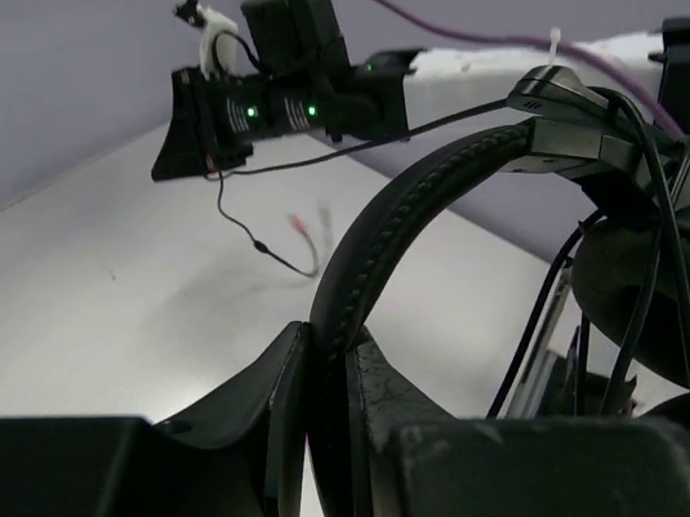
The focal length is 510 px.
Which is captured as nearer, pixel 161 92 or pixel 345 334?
pixel 345 334

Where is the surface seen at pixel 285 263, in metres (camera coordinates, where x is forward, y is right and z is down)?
(0.715, -0.084, 0.008)

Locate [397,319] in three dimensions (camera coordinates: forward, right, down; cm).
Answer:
(68.6, 7.2, 8.3)

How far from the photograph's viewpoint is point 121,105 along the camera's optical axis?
2.622 feet

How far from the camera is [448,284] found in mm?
752

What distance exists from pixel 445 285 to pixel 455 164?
25.26 inches

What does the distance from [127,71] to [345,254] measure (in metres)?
0.786

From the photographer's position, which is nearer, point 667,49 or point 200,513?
point 200,513

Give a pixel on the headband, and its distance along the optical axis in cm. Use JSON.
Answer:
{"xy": [421, 197], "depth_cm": 12.0}

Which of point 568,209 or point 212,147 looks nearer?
point 212,147

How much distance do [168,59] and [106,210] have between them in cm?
28.7

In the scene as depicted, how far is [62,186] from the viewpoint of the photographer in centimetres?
73.4

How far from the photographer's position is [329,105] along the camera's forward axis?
1.399 feet

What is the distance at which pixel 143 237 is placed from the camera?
69.8cm

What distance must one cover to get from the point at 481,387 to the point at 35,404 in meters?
0.511

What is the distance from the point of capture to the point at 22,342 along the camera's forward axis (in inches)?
21.91

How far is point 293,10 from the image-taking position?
39.8 centimetres

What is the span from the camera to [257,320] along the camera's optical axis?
640 millimetres
